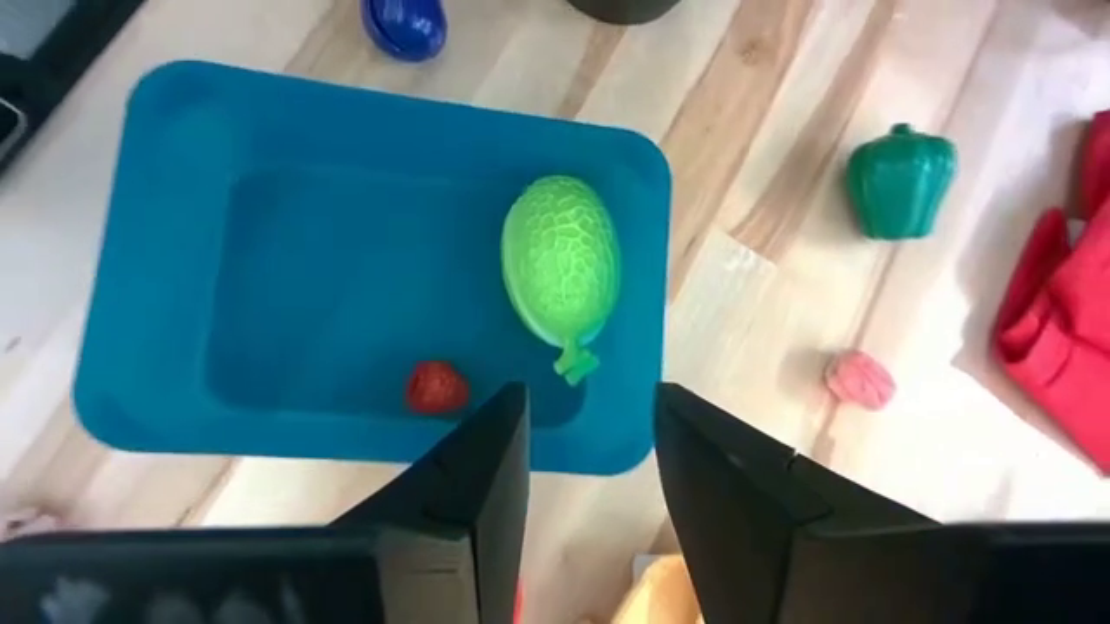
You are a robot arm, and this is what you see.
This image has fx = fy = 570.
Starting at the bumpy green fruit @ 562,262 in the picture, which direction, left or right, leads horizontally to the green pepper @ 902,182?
right
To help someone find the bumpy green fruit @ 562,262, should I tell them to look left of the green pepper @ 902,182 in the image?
yes
